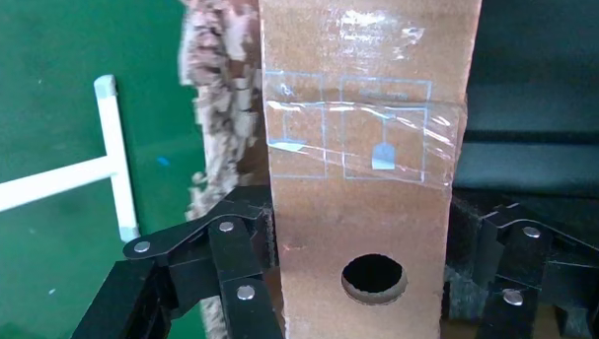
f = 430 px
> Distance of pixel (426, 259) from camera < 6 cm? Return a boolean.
false
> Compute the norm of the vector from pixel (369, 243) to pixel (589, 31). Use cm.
approx 28.2 cm
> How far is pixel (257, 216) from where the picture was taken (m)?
Roughly 0.130 m from the viewpoint.
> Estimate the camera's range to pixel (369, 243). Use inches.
About 5.3 in.
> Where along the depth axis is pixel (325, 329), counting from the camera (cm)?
Pixel (325, 329) sits about 14.9 cm away.
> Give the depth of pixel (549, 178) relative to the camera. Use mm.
Looks like 326 mm.
